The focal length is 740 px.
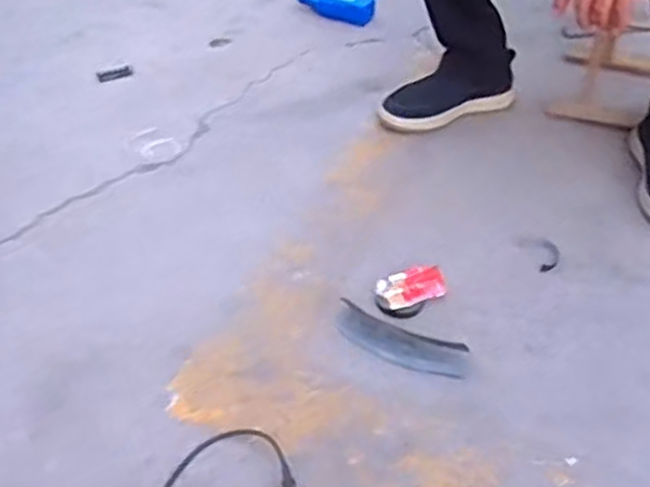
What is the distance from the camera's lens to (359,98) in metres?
1.407

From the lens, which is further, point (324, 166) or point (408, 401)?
point (324, 166)

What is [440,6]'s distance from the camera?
1.247 meters

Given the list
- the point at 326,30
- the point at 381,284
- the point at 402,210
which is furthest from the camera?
the point at 326,30

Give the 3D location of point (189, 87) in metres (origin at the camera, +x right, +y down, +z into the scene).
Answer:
(-0.263, -0.301, 1.437)

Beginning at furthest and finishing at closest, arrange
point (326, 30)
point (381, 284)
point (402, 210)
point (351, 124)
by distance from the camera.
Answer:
point (326, 30), point (351, 124), point (402, 210), point (381, 284)

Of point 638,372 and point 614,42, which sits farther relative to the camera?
point 614,42

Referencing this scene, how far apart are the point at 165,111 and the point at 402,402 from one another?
756 millimetres

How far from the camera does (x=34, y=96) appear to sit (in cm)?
141.4

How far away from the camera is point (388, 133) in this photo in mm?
1320

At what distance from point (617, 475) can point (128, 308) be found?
0.666 m

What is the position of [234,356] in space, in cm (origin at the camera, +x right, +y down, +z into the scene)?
(-11.4, 14.3, 93.1)

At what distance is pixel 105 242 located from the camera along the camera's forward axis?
1.118 m

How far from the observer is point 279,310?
3.241ft

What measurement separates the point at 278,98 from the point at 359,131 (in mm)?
185

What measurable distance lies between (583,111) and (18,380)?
101.8 centimetres

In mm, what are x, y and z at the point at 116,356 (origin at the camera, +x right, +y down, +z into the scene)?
(-268, 145, 949)

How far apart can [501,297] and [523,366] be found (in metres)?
0.129

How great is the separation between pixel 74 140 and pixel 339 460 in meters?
0.791

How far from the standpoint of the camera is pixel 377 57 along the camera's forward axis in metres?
1.529

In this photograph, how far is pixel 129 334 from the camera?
3.302 ft

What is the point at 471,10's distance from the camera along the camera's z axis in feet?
4.127

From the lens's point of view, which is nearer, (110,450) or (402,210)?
(110,450)
